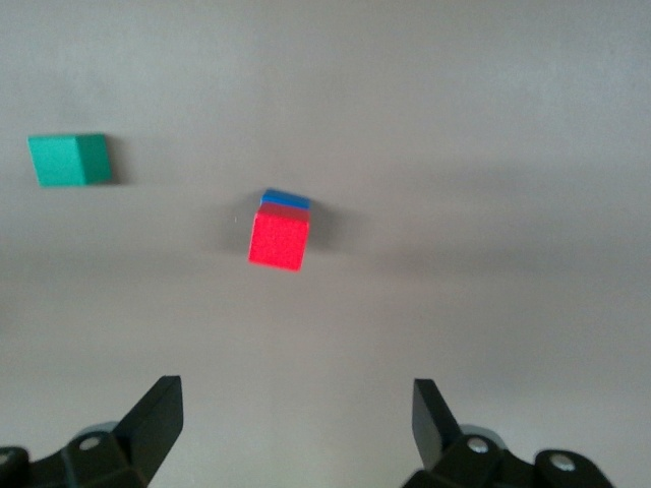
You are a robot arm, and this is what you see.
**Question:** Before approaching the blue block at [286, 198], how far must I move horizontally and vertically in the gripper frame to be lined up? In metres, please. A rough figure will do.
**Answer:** 0.03 metres to the left, 0.08 metres up

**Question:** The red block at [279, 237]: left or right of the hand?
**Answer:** left

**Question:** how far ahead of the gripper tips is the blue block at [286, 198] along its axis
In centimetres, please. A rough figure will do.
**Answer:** 27 centimetres

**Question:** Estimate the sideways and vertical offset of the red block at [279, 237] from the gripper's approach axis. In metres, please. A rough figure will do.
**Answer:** 0.03 metres to the left, 0.04 metres up

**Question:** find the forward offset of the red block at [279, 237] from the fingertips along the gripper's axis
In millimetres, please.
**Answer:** 203 millimetres

